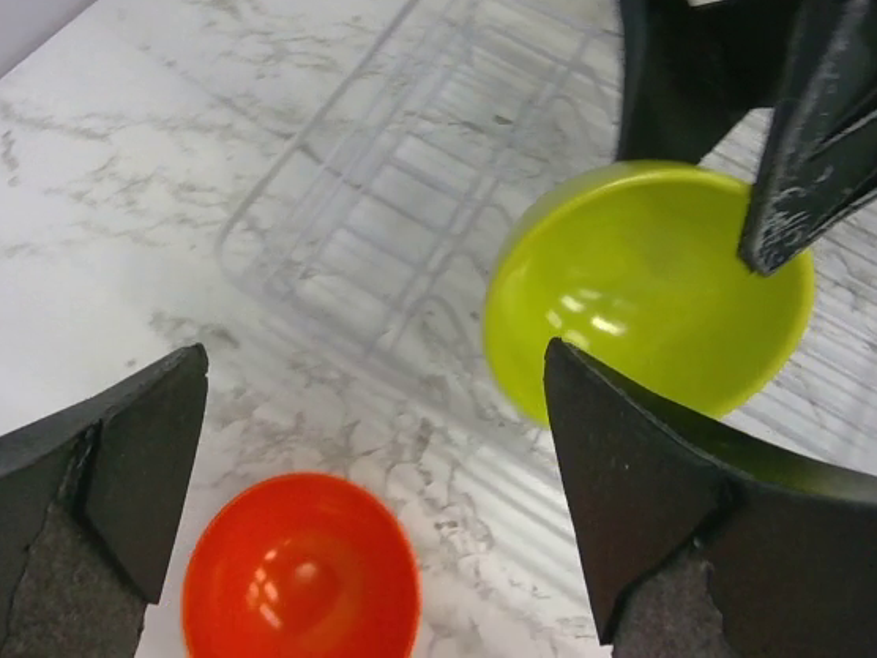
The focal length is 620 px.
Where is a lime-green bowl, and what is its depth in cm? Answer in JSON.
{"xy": [622, 267], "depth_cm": 23.1}
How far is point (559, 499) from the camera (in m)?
0.363
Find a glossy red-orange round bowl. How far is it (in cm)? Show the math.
Location: (303, 570)
Opposite edges: (190, 565), (415, 565)
Span in pixels = 415 - 190 = 225 px
Real span ≈ 10.8 cm
Distance from the camera = focal length × real span / span in pixels = 620 × 10.8 / 225 = 29.8 cm
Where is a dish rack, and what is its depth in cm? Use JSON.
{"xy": [478, 101], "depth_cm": 46.4}
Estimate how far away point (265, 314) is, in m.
0.398
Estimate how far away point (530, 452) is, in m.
0.372
